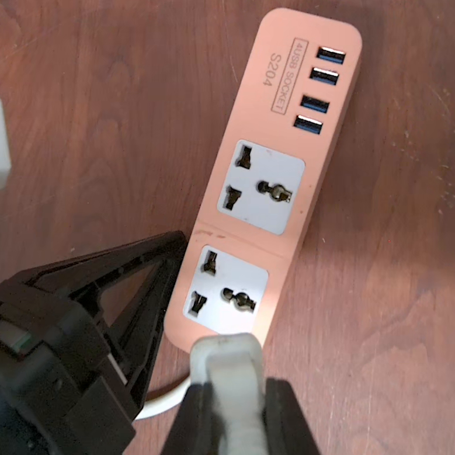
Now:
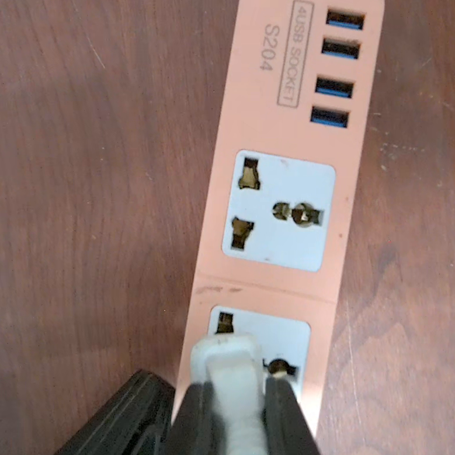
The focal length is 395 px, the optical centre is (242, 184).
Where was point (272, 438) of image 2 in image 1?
on the gripper
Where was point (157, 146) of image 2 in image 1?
hidden
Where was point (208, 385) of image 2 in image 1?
on the gripper
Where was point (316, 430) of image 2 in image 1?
[331, 405]
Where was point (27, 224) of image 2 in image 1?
[158, 181]
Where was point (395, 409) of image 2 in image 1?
[402, 413]
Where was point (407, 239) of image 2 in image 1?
[447, 277]
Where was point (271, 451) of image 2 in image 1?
on the gripper
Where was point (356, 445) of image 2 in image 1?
[362, 430]
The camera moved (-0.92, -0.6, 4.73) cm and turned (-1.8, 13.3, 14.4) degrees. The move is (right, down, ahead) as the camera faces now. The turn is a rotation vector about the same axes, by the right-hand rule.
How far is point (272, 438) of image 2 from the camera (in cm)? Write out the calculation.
Same point in image 1: it moves with the camera, so can't triangulate
Estimated depth ≈ 7.8 cm
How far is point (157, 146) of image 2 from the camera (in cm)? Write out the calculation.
Same point in image 1: hidden, so can't triangulate
Estimated depth ≈ 16.9 cm
